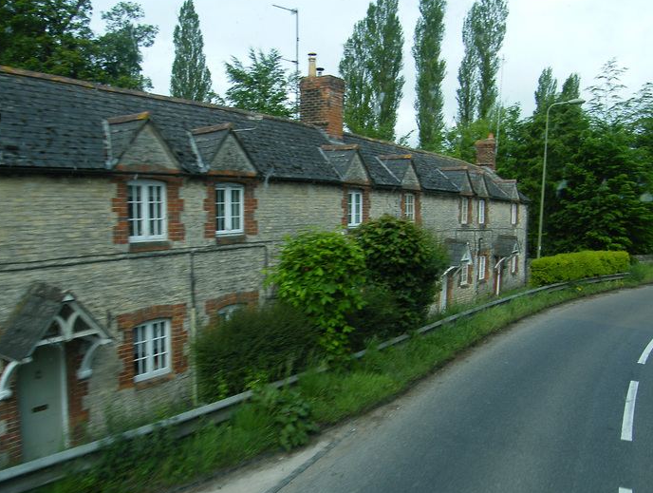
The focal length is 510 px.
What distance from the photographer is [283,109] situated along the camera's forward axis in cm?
3231

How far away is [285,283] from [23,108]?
599cm

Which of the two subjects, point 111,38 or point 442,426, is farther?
point 111,38

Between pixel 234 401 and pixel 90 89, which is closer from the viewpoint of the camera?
pixel 234 401

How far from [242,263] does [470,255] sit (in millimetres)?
15303

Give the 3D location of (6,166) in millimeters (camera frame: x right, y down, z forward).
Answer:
(-5281, -1316, 8554)

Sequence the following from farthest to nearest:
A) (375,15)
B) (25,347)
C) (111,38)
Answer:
(375,15) > (111,38) > (25,347)

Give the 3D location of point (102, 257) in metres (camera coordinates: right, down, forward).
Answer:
(-4.32, 0.22, 10.01)

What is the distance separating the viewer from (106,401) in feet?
33.4

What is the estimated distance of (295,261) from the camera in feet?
35.3

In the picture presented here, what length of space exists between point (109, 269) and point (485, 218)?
2155 cm

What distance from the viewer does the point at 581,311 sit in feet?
65.4

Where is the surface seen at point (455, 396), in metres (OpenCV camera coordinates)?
(2.53, 2.95, 10.09)

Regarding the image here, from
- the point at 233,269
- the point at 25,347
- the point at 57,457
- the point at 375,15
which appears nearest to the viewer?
the point at 57,457

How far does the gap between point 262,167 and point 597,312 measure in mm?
14361

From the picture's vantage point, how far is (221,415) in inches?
303

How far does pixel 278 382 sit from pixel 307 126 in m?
11.7

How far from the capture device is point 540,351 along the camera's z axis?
13504 mm

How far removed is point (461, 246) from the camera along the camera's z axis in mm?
22794

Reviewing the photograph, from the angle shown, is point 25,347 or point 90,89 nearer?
point 25,347

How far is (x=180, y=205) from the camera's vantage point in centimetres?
1147

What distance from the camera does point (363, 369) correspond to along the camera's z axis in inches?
420

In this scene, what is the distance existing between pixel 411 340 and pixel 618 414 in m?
4.77
